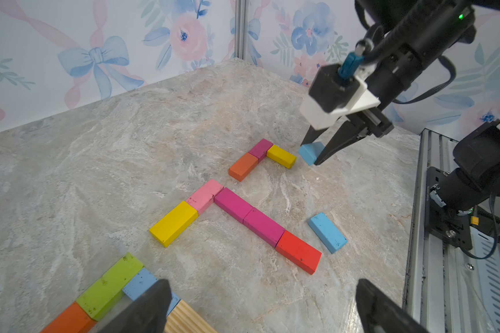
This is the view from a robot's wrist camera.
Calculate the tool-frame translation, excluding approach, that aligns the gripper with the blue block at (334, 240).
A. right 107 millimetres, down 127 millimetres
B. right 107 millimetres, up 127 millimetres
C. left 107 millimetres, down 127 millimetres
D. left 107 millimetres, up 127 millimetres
A
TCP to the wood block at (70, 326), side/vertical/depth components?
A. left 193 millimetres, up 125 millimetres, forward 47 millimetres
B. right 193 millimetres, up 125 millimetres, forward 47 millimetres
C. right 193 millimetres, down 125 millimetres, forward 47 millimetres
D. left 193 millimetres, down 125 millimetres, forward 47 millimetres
D
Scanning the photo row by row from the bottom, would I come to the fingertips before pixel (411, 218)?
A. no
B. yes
B
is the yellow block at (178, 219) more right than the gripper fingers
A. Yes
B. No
B
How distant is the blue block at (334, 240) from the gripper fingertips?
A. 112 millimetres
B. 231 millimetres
B
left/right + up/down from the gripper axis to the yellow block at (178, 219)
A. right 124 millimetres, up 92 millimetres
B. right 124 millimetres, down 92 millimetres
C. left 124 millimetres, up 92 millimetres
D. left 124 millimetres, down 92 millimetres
D
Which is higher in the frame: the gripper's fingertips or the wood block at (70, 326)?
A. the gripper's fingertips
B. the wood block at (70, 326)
A
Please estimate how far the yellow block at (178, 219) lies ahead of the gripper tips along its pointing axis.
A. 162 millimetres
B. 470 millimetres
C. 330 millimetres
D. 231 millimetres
A
